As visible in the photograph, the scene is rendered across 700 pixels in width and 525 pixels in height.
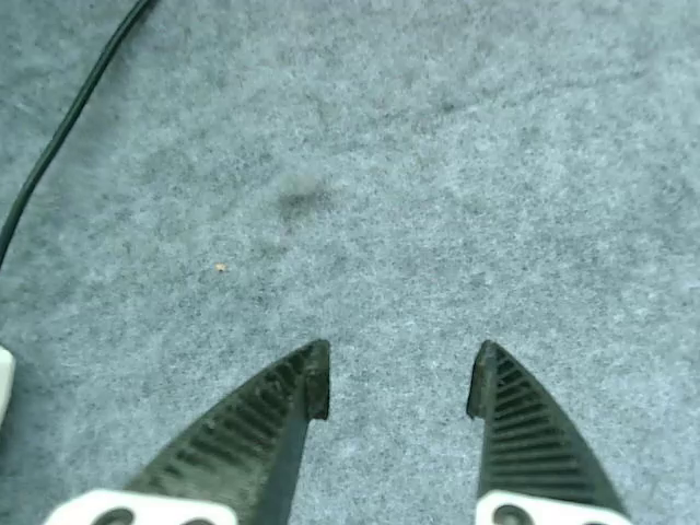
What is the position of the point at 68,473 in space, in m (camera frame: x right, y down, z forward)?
(-0.100, 0.071, 0.168)

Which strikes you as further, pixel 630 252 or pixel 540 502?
pixel 630 252

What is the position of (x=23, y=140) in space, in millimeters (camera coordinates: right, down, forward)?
(-122, -44, 178)

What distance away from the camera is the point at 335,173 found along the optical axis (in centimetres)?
17.9

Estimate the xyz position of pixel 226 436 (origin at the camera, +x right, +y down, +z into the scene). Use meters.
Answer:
(-0.024, 0.030, 0.087)

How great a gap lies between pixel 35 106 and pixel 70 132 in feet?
0.054

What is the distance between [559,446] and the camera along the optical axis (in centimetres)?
8.8

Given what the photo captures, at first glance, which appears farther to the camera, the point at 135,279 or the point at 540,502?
the point at 135,279

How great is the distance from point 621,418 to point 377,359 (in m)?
0.088

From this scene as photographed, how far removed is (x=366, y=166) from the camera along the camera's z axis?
180 mm

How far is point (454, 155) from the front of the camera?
0.594 feet

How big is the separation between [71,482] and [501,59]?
0.214 metres

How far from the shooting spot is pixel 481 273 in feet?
0.578

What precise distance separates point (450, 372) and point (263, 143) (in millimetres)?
106

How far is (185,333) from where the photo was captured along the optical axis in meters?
0.173

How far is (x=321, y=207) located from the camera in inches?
6.98

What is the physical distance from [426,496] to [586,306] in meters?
0.087

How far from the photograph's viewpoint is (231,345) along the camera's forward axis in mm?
172

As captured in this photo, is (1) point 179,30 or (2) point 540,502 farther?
(1) point 179,30

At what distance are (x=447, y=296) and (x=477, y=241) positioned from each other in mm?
23

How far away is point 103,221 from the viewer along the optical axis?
176mm
